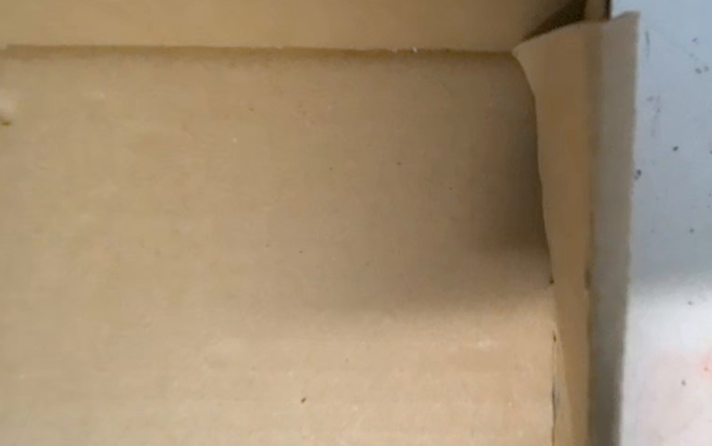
Camera-to-surface at [63, 372] range?
Answer: 17.0 cm.
The brown cardboard box seen at [100, 272] vs the surface at [435, 78], which is nearer the lens?
Answer: The surface at [435, 78].
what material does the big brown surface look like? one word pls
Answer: Cardboard
Estimate how far from the lens the surface at [657, 224] is.
Answer: 13.0 cm.
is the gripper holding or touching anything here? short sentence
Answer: No gripper is visible in the photo, and nothing is seen being held.
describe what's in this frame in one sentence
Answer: A close-up looking into what appears to be an empty brown cardboard box, with a shadow in the upper right corner and a speckled pale grey surface beyond its right edge.
